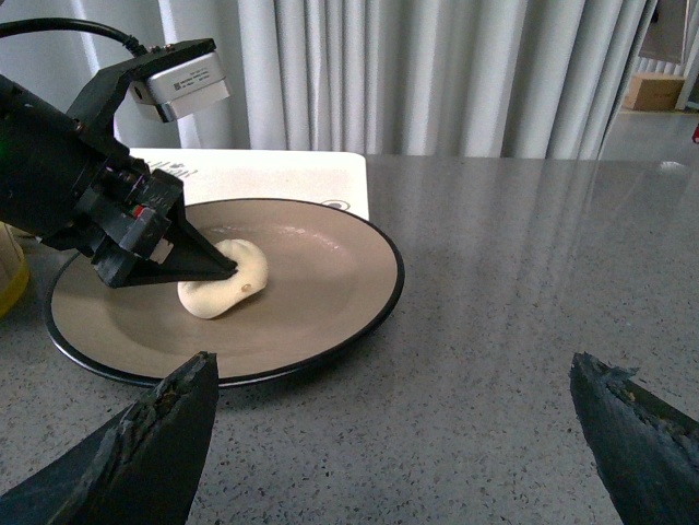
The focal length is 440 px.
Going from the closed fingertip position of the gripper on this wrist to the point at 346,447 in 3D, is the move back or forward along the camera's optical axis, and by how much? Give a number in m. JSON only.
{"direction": "forward", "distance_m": 0.126}

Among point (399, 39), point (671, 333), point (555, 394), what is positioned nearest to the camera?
point (555, 394)

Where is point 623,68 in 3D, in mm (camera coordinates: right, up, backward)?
(392, 286, -619)

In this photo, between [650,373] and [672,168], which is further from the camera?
[672,168]

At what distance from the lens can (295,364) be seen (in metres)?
0.216

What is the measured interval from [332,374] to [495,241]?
0.819 feet

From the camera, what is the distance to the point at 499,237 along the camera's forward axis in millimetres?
446

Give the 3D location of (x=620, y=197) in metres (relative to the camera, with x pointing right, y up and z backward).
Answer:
(0.348, 0.090, -0.554)

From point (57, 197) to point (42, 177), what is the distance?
0.038 feet

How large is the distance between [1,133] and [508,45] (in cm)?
62.6

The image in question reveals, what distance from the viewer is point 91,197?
220mm

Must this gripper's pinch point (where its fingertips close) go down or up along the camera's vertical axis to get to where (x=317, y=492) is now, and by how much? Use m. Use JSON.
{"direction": "down", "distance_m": 0.084}

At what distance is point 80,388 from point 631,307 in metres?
0.396

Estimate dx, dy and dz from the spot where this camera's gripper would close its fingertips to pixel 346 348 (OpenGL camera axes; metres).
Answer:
(-0.010, -0.020, -0.128)

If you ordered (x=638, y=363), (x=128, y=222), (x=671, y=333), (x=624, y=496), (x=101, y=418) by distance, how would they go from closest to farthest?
1. (x=624, y=496)
2. (x=128, y=222)
3. (x=101, y=418)
4. (x=638, y=363)
5. (x=671, y=333)

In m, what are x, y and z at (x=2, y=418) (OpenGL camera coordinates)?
(-0.194, -0.084, -0.240)

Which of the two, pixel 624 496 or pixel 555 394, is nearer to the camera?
pixel 624 496

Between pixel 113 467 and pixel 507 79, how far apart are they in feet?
2.332

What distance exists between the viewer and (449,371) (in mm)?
277

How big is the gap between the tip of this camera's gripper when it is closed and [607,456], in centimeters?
4.9

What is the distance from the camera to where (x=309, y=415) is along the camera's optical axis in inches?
9.64

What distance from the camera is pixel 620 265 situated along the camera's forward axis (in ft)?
1.319

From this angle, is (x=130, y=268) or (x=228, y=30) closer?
(x=130, y=268)

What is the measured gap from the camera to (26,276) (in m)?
0.357

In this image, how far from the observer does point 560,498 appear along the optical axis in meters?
0.204

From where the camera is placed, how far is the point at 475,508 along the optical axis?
0.200 m

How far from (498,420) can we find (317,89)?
549mm
